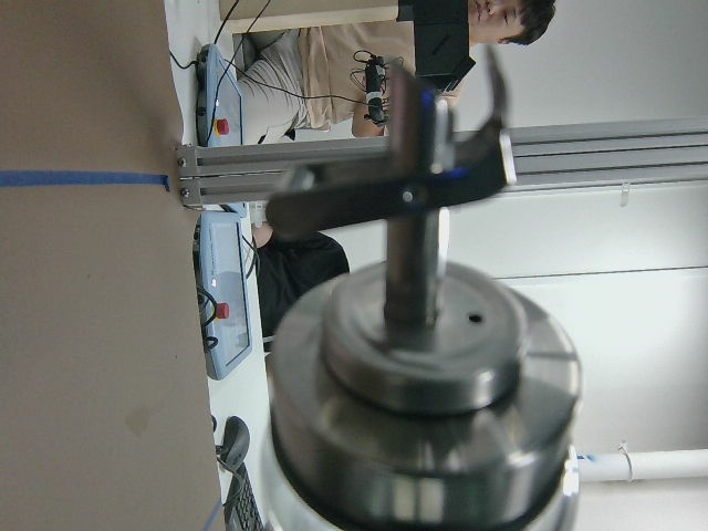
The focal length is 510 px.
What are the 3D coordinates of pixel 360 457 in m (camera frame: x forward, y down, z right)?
(0.129, 0.049, 0.001)

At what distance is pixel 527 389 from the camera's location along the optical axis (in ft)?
0.467

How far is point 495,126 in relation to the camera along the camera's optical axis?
0.477ft

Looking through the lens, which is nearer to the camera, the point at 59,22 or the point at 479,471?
the point at 479,471

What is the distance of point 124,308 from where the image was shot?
1.453ft

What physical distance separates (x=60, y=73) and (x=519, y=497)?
1.324ft

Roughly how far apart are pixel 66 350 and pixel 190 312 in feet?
0.761

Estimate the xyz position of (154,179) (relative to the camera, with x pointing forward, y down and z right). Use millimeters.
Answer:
(514, -84, -202)

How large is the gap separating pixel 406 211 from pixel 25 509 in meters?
0.321

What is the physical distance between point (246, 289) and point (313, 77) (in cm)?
79.3

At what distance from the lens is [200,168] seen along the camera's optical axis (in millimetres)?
563

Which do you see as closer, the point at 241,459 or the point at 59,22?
the point at 59,22

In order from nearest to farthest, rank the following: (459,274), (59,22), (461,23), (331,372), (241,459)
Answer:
1. (331,372)
2. (459,274)
3. (59,22)
4. (241,459)
5. (461,23)

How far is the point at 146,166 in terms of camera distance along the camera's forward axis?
0.499m

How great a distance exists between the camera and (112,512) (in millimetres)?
405

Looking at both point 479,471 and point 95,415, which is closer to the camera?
point 479,471

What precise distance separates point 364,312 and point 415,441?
0.041m

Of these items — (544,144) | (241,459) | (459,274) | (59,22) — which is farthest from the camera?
(241,459)

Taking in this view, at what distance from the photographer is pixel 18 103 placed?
1.065ft

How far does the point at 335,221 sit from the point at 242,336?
94.8 cm

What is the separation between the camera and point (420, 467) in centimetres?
12.5

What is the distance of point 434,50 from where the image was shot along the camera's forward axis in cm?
115.1

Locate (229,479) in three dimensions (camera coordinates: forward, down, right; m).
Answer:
(1.000, 0.422, -0.246)
